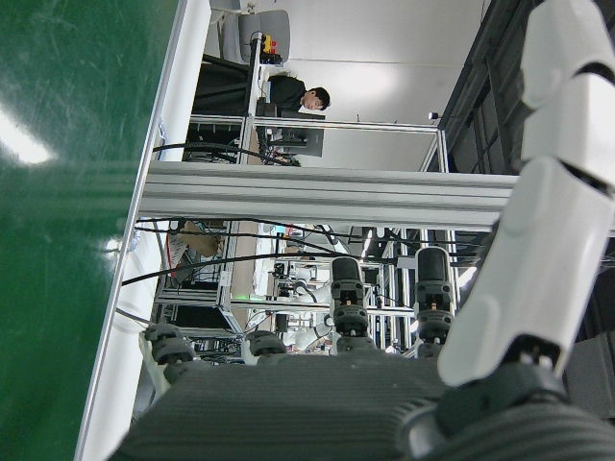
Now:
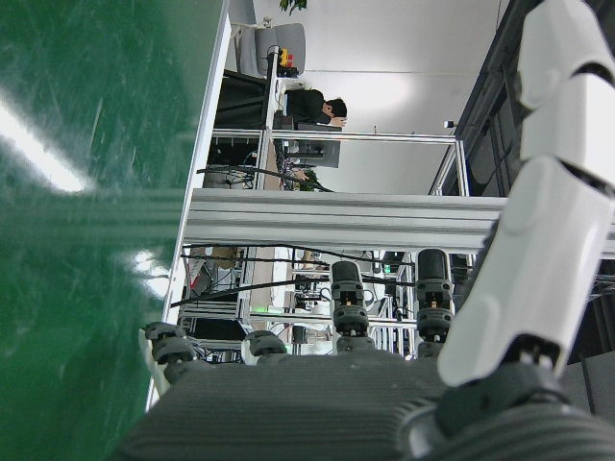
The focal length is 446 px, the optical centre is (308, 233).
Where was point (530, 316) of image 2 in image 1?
moved
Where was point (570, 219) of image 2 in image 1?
moved
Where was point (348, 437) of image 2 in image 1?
moved
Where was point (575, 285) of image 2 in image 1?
moved
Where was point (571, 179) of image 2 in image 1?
moved
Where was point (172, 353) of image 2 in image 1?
on the gripper
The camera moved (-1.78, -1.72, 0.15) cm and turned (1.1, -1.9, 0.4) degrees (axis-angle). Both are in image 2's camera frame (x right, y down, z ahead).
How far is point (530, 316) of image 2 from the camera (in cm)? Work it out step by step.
In image 1: it moved, so can't triangulate
Depth ≈ 12.8 cm
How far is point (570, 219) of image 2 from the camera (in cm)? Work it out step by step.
In image 1: it moved, so can't triangulate
Depth ≈ 13.1 cm
